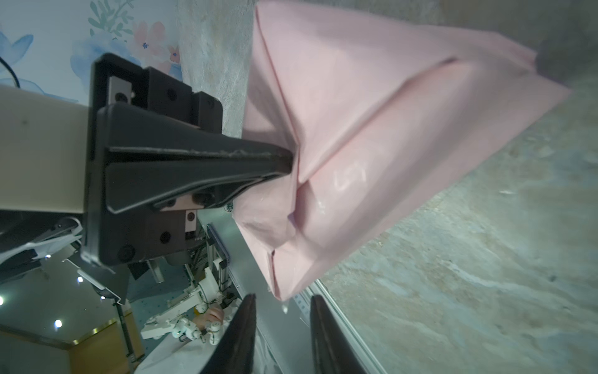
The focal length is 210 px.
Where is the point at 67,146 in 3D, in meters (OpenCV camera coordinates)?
(-0.101, -0.018, 0.098)

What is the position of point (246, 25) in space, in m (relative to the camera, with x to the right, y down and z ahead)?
(-0.050, -0.203, 0.282)

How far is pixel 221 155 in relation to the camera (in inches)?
3.22

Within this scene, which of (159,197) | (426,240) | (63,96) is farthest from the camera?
(63,96)

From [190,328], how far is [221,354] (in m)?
0.99

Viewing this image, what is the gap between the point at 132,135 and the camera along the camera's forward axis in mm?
89

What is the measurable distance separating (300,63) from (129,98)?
103 millimetres

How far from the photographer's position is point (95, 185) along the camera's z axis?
0.315ft

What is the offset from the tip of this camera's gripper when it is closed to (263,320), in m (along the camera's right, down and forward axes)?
(-0.062, 0.359, 0.591)

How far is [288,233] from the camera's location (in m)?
0.09

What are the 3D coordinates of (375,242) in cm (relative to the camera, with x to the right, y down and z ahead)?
(10.2, 5.8, 23.2)

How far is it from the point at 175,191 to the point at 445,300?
0.785 ft

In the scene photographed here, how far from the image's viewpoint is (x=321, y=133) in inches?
2.53

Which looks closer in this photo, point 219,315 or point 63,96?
point 63,96

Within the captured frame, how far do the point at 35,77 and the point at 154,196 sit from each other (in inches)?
24.05

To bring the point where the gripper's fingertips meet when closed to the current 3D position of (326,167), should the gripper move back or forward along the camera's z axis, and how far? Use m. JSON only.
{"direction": "back", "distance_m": 0.027}

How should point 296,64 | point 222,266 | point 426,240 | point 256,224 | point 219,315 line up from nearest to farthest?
point 296,64
point 256,224
point 426,240
point 222,266
point 219,315

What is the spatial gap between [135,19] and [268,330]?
866 millimetres

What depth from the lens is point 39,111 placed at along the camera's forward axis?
0.09 meters

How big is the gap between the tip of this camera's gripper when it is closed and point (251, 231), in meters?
0.05

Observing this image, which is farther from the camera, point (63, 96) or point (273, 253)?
point (63, 96)

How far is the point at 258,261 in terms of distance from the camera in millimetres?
145

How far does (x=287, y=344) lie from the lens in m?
0.57

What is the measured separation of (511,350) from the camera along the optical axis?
0.16 meters

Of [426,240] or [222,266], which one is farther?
[222,266]

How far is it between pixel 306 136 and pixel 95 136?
0.11 m

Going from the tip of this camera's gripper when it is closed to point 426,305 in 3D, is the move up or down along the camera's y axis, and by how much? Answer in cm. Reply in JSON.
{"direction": "down", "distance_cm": 6.0}
